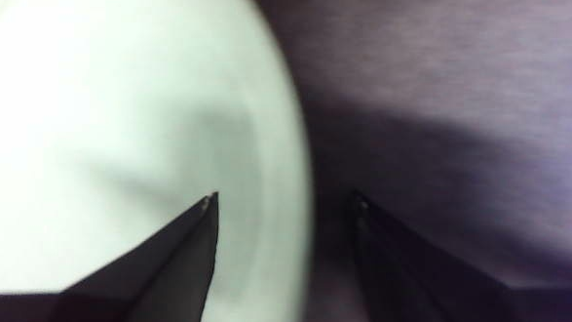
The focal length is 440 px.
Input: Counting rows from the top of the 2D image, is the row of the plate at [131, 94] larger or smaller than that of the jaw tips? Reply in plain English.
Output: The row number is smaller for the plate at [131, 94].
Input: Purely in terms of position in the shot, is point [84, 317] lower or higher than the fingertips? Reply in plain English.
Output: Point [84, 317] is lower in the shot.
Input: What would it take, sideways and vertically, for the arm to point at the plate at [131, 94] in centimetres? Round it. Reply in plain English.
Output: 6 centimeters left and 2 centimeters up in the gripper frame.
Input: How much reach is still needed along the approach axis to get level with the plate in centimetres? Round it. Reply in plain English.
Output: Roughly 4 centimeters ahead of the tips.
